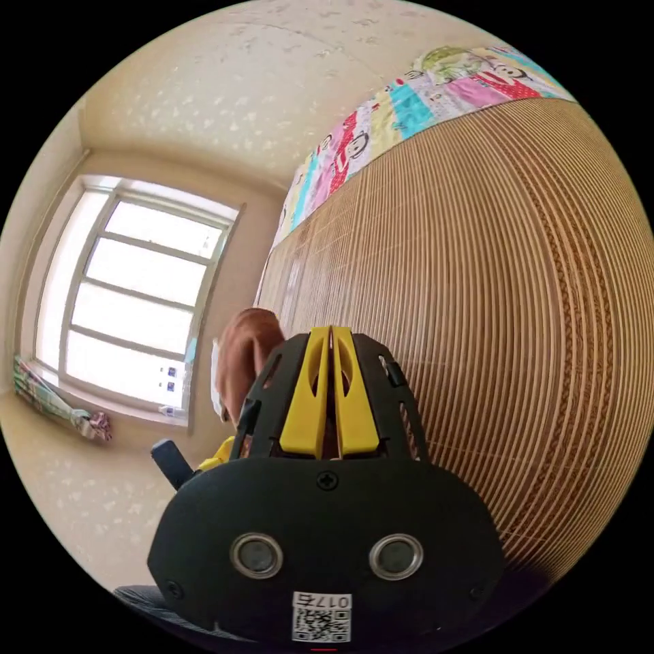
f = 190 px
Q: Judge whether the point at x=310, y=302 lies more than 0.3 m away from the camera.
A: yes
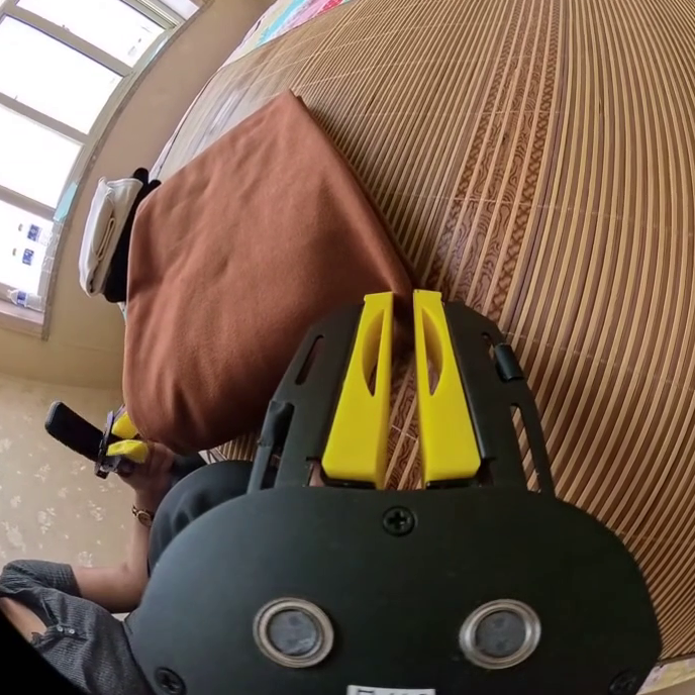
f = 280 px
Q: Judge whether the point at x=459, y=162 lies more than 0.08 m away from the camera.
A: yes
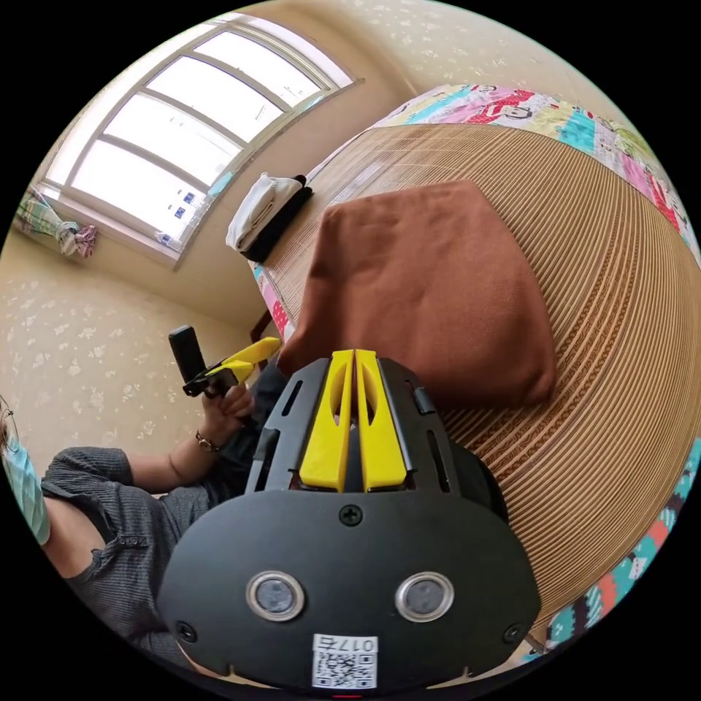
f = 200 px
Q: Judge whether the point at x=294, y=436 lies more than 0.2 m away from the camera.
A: no
